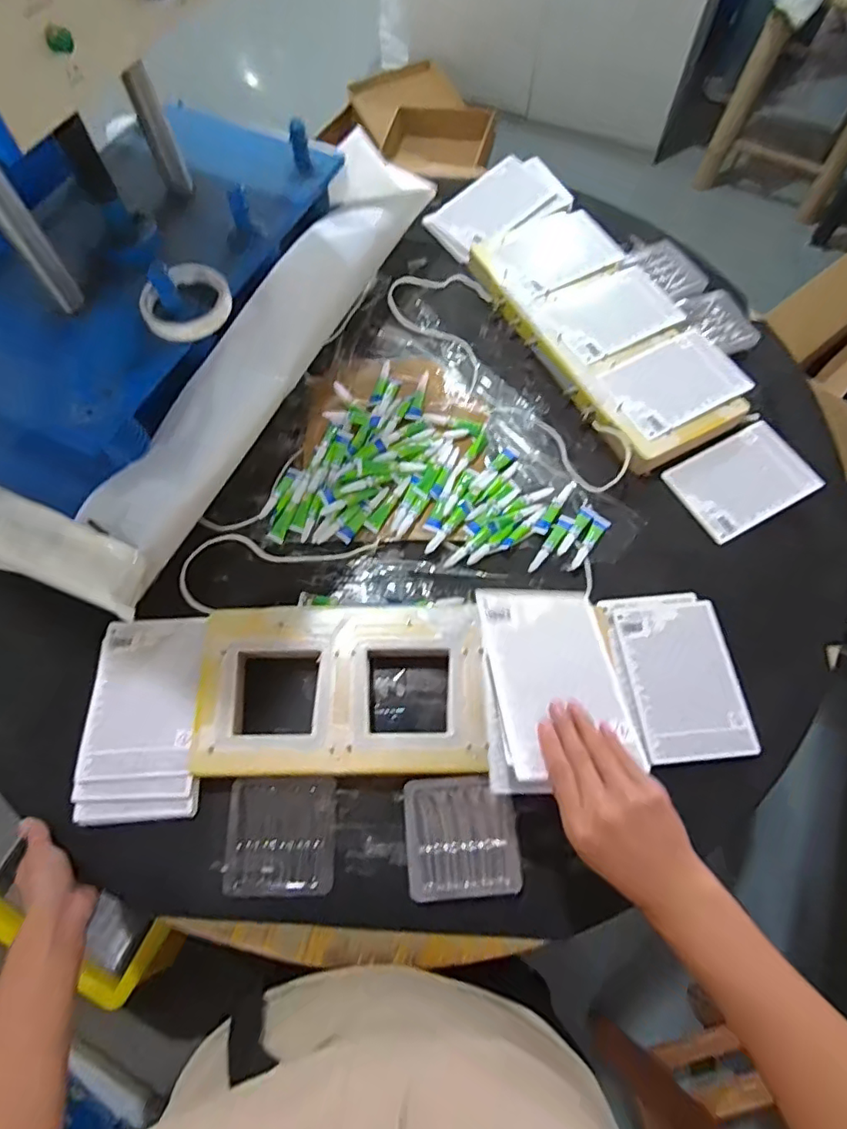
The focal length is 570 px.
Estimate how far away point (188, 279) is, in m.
0.592
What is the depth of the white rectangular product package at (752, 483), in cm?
72.5
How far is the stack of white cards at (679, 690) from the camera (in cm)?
61.6
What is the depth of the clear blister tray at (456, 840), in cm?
54.8
